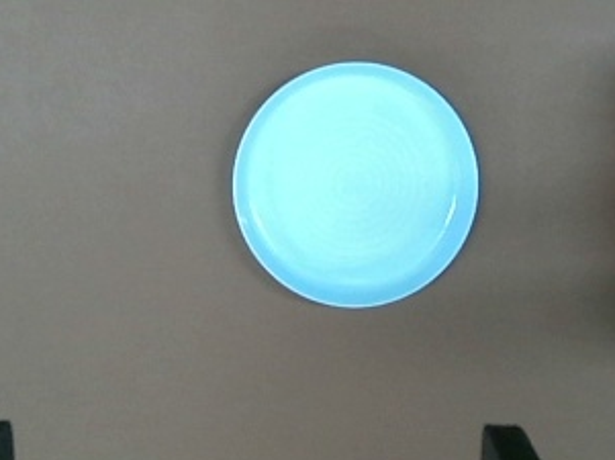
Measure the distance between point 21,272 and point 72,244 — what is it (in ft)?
0.151

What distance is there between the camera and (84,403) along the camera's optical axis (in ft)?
2.079

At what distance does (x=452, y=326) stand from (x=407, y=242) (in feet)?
0.257

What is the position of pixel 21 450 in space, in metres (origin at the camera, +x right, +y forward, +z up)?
(-0.227, 0.637, -0.174)

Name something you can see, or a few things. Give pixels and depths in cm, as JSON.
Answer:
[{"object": "round blue plate", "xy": [354, 185], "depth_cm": 61.3}]

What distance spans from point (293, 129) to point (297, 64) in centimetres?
5.1

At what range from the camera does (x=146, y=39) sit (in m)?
0.598

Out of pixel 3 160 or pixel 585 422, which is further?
pixel 585 422

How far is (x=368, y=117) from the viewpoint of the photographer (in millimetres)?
605

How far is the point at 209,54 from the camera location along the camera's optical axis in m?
0.601

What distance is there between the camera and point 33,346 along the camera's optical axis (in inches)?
24.64

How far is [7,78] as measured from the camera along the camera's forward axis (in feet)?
1.959

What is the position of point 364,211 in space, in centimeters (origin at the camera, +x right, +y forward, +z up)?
(4.4, 61.6, 1.5)

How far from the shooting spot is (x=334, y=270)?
2.040 ft

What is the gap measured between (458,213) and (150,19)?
0.279 meters

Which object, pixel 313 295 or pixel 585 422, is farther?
pixel 585 422

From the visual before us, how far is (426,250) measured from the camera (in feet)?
2.025
